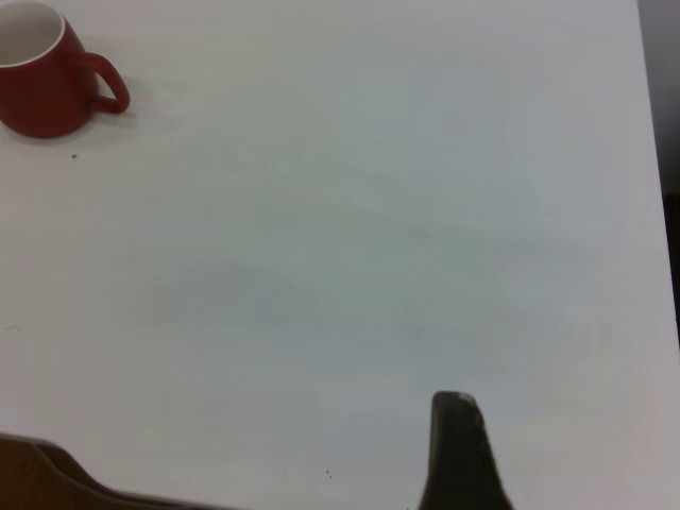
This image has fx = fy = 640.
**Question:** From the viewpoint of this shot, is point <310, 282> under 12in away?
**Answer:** No.

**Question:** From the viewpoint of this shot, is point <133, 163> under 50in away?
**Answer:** Yes.

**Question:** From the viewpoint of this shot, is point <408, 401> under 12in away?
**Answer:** No.

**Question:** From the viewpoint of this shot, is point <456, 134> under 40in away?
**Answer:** Yes.

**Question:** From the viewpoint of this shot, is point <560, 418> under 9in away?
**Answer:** No.

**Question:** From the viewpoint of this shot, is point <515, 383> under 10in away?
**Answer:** No.

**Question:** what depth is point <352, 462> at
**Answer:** 18.0in.

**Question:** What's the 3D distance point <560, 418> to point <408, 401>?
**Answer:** 4.3in.

